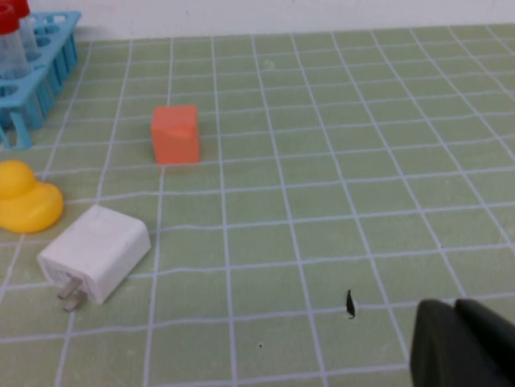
<question>Estimate the adapter at (93, 254)'s real width, not how big it looks in the image. Measure in centimeters. A rough figure will do. Number only.</question>
<answer>6</answer>
<question>What is the depth value of the adapter at (93, 254) in centimeters? A rough figure will do. Number only.</question>
<answer>31</answer>
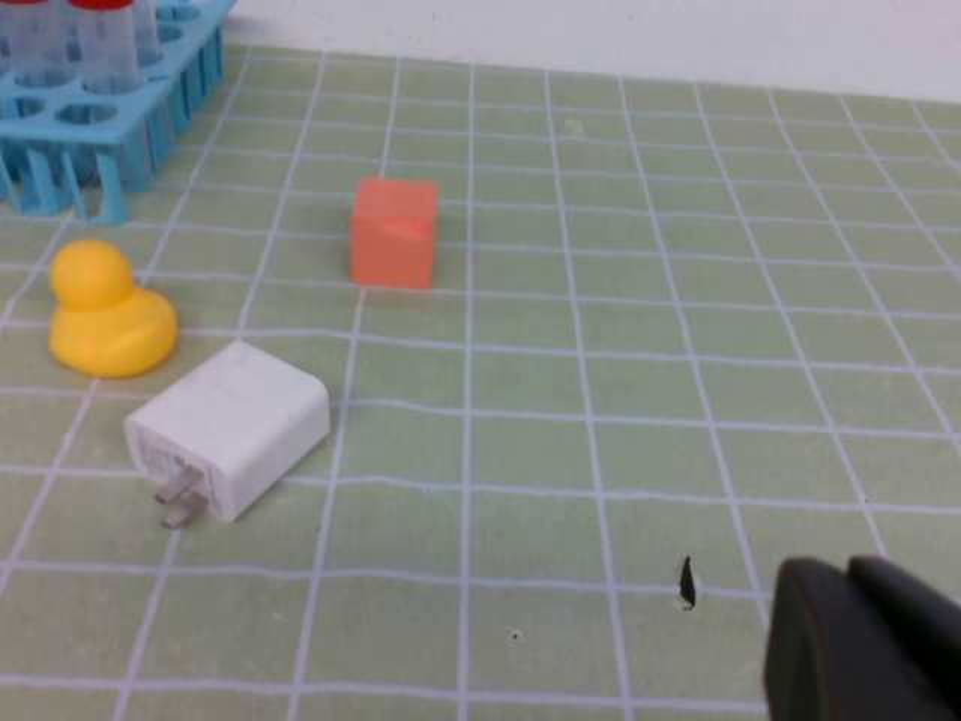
<question>What is the depth value of the adapter at (231, 427) in centimeters? A rough figure will do. Number only.</question>
<answer>31</answer>
